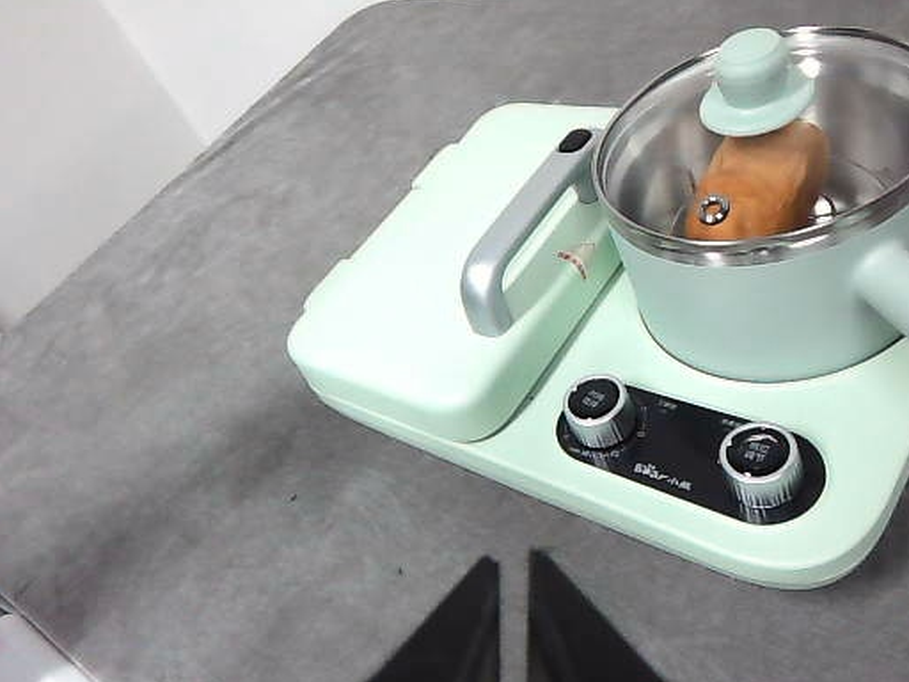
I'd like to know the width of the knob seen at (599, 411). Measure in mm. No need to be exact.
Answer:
About 32 mm
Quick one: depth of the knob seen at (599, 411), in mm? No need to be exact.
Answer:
About 390 mm
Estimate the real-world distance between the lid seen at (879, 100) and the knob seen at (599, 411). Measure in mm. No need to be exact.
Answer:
About 194 mm
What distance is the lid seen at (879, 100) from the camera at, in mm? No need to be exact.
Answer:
About 373 mm
